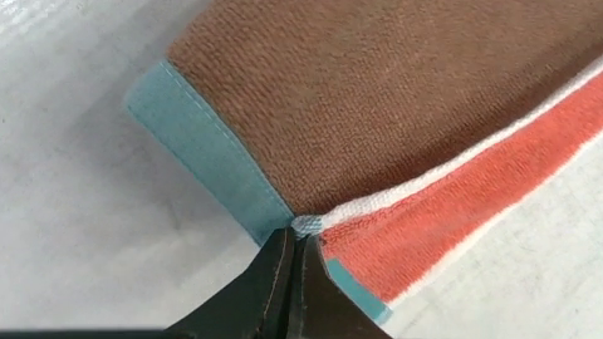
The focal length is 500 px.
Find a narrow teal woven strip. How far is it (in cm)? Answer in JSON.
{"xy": [165, 102], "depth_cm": 13.5}
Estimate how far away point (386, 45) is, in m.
0.150
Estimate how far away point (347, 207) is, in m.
0.162
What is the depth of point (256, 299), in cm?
9.3
